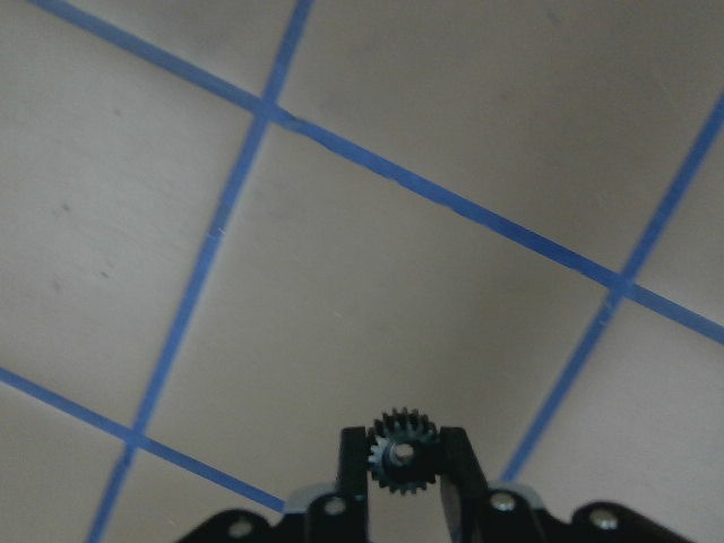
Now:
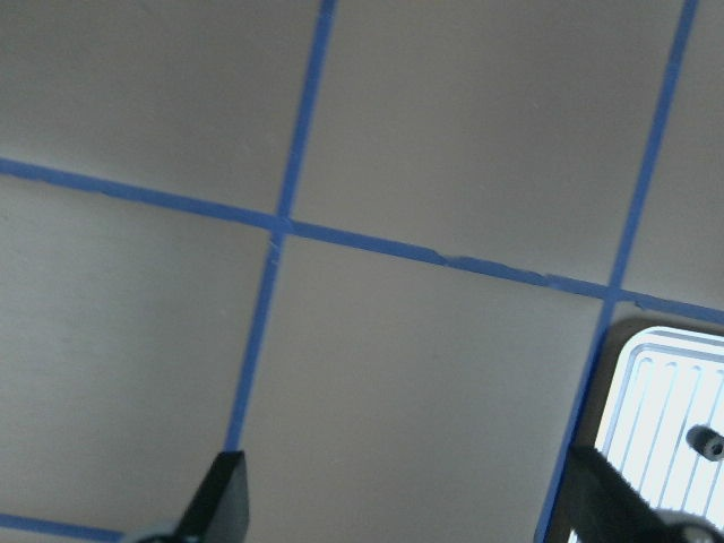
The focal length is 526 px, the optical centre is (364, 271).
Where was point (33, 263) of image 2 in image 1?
[362, 261]
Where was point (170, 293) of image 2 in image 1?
[485, 325]
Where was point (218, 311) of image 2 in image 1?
[527, 356]
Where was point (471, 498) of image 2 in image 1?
out of view
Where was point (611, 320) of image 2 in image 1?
out of view
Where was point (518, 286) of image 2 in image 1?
out of view
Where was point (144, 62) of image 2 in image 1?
[542, 86]
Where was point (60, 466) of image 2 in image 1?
[323, 458]
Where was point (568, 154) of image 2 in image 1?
out of view
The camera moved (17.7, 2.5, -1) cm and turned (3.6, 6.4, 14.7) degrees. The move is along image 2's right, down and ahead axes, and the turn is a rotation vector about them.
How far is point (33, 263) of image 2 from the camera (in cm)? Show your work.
In image 1: (362, 261)
Lens distortion: small
Without the rotation = (362, 261) rotated by (-3.6, -6.4, -14.7) degrees = (305, 302)
Shift in x = 305 - 33 = 272 px
Pixels from centre = 305 - 364 = -59 px
Depth = (focal length * move right - pixels from centre * move ahead) / shift = (526 * 17.7 - (-59) * (-1)) / 272 = (9310.2 - 59) / 272 = 9251.2 / 272 = 34.0 cm
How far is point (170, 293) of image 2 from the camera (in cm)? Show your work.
In image 1: (485, 325)
Lens distortion: small
Without the rotation = (485, 325) rotated by (-3.6, -6.4, -14.7) degrees = (439, 332)
Shift in x = 439 - 170 = 269 px
Pixels from centre = 439 - 364 = 75 px
Depth = (focal length * move right - pixels from centre * move ahead) / shift = (526 * 17.7 - 75 * (-1)) / 269 = (9310.2 - (-75)) / 269 = 9385.2 / 269 = 34.9 cm
